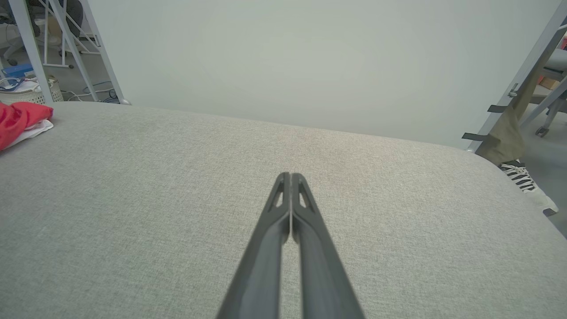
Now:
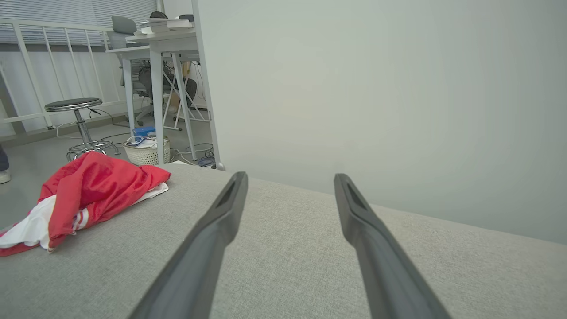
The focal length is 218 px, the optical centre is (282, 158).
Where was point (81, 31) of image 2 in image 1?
out of view
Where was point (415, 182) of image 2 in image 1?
[318, 104]
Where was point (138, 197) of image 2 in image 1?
[14, 137]
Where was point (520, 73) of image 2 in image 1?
out of view
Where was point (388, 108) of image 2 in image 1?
[292, 30]
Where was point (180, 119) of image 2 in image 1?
[67, 54]
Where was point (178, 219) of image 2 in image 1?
[69, 153]
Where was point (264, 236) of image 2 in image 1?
[166, 156]
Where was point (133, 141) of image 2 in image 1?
[7, 84]
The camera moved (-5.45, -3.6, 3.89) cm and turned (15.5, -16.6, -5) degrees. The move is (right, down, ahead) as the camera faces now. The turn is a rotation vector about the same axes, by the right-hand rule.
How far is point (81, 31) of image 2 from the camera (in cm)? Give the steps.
Match in image 1: out of view, so can't triangulate
Depth ≈ 228.7 cm
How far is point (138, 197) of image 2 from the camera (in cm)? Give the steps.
Match in image 1: (14, 137)
Lens distortion: too large to triangulate
Depth ≈ 40.1 cm
